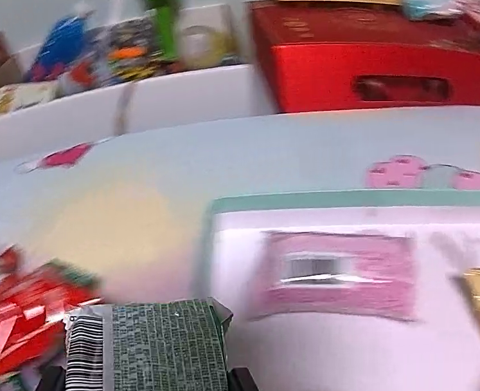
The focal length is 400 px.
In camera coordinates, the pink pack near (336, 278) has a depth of twenty-one centimetres.
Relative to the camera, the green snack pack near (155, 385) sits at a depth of ten centimetres.
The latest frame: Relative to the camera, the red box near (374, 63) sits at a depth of forty-six centimetres.
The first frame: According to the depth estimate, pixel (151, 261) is twenty-seven centimetres from the camera.
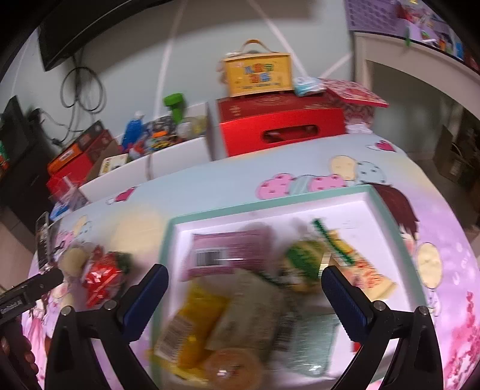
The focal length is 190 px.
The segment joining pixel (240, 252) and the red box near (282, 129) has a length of thirty-four centimetres.
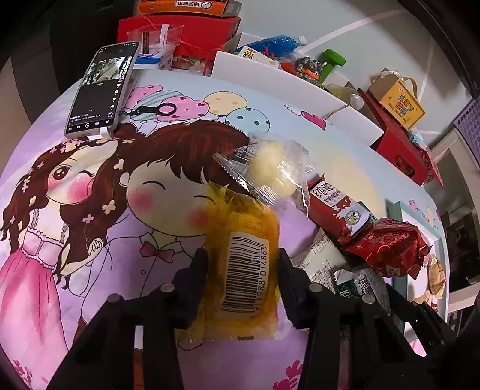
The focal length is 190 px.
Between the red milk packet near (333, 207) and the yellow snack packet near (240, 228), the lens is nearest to the yellow snack packet.
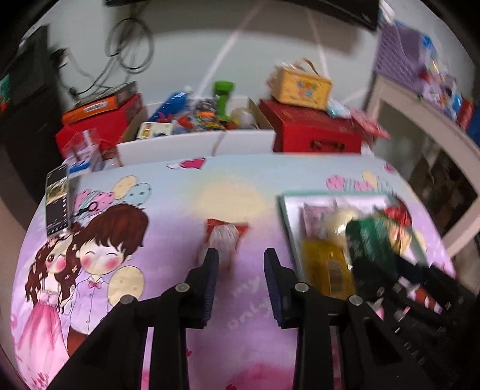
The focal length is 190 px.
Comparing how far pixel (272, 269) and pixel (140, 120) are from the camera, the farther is pixel (140, 120).
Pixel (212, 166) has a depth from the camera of thirty-eight centimetres.
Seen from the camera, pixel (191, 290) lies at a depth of eight centimetres.
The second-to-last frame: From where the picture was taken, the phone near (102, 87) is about fourteen centimetres away.
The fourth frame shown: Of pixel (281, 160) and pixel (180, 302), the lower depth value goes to pixel (180, 302).
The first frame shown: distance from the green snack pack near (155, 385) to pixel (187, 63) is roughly forty-six centimetres
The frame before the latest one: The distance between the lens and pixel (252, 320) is nine centimetres.
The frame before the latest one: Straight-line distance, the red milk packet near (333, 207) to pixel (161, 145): eighteen centimetres.
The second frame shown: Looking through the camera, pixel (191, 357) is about eleven centimetres away.
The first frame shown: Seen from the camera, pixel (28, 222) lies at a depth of thirty-two centimetres.
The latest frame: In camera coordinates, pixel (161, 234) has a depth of twenty-seven centimetres.
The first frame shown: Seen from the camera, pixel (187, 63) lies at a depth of fifty centimetres.
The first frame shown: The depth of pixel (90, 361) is ten centimetres.
